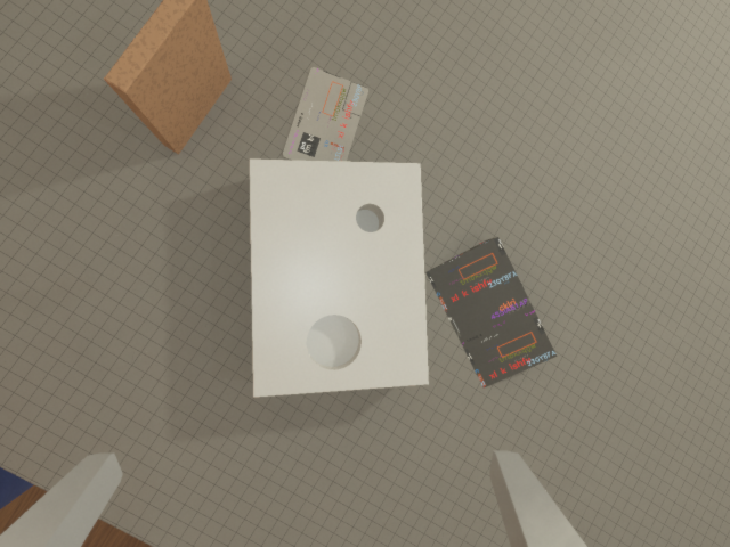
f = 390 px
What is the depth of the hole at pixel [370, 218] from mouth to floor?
22mm

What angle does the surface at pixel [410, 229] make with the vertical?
90°

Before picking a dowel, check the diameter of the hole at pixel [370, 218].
23mm

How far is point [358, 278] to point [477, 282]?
117mm

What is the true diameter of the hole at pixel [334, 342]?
41mm

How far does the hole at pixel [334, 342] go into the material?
14mm

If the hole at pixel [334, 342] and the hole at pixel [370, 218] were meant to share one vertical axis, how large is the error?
98mm

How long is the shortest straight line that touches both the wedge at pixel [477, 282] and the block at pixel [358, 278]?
16mm

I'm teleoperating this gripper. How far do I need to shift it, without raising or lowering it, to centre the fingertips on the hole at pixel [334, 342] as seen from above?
27mm

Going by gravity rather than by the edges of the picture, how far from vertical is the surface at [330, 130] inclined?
90°

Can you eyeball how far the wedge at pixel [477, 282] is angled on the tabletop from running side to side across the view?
63°

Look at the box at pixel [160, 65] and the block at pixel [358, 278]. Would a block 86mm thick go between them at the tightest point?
no

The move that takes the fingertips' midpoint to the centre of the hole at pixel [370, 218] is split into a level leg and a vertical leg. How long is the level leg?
117mm

